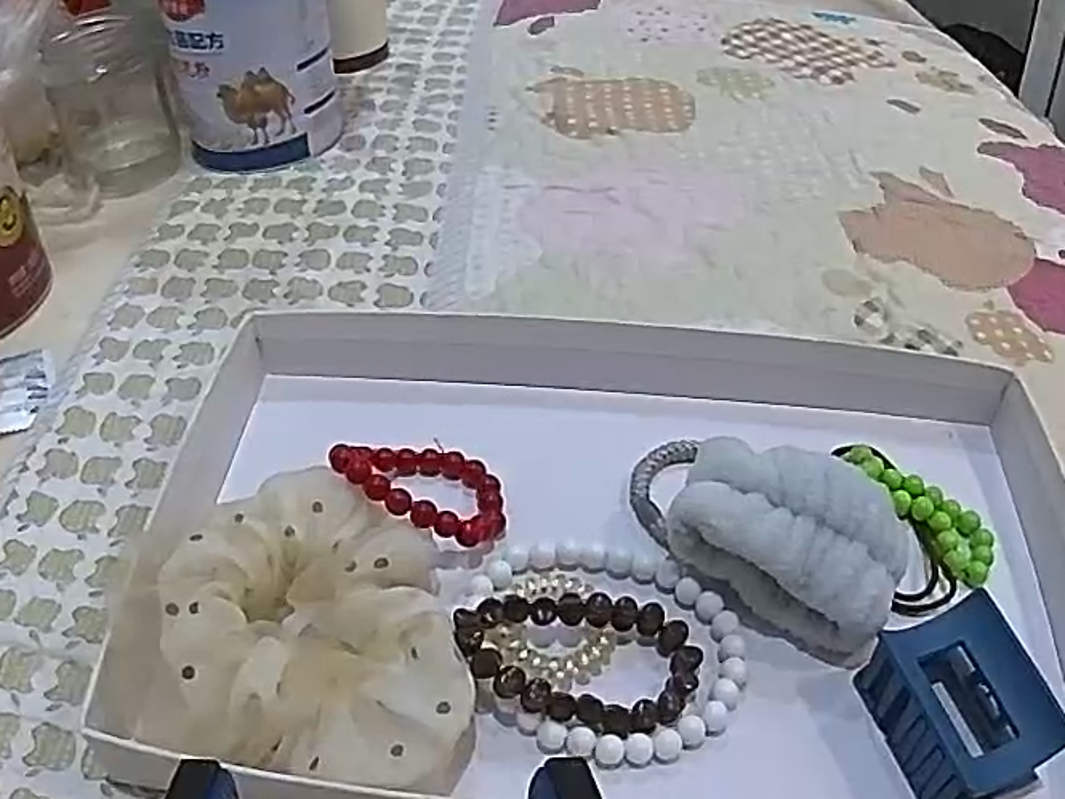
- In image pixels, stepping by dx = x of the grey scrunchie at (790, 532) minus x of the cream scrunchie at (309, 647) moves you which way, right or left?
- right
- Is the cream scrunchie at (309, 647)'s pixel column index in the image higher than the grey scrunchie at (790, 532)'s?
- no
